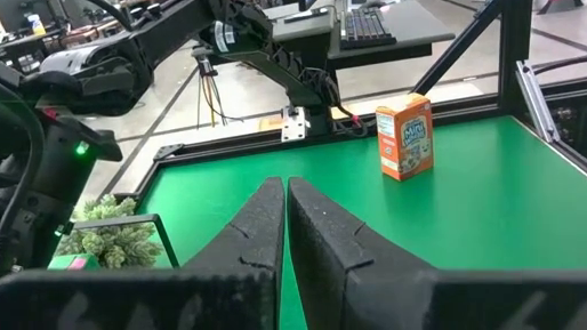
> Estimate how far from the lens the orange box is. Give it in cm. Number only.
56
> Give me a length estimate for the orange box. Give it in cm. Number only.
13
> Not the length, the width: how wide is the orange box (cm)? Number only.
8
